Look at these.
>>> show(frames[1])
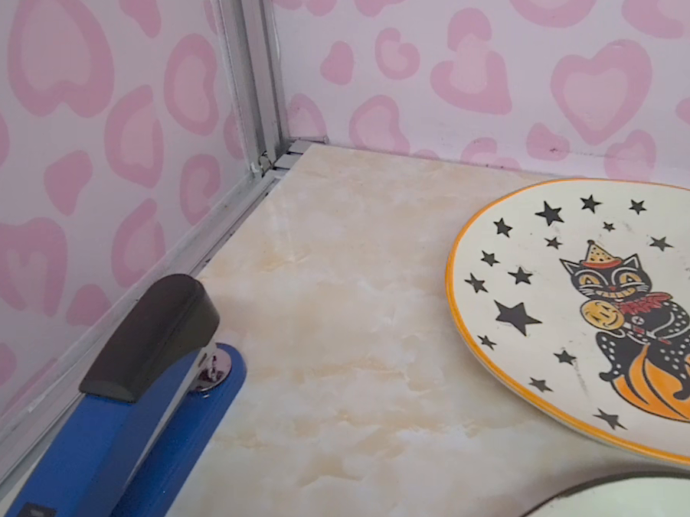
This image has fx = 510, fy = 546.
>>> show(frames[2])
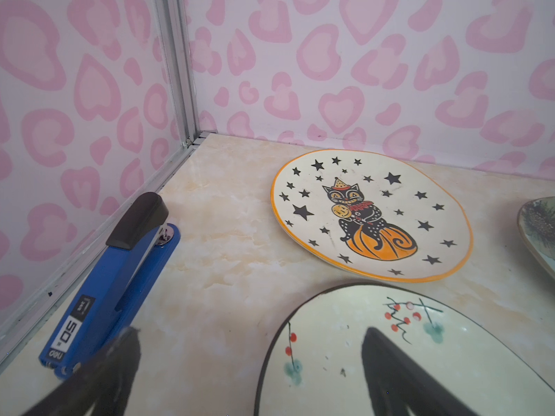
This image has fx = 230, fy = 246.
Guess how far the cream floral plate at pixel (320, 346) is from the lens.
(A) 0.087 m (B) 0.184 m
B
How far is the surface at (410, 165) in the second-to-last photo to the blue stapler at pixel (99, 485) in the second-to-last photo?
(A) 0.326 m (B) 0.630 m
A
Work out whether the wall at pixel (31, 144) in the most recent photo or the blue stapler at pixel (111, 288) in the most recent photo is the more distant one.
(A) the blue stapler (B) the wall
B
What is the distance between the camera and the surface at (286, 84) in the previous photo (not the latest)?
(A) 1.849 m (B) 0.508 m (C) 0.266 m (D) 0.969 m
B
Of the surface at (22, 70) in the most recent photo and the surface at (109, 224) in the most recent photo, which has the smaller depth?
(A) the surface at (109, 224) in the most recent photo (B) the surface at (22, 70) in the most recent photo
B
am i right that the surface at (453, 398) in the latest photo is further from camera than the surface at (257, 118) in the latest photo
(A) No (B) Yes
A
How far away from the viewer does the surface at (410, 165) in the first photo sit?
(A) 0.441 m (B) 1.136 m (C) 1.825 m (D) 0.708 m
A
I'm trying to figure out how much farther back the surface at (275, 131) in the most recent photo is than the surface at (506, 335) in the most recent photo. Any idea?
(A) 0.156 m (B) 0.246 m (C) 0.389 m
B
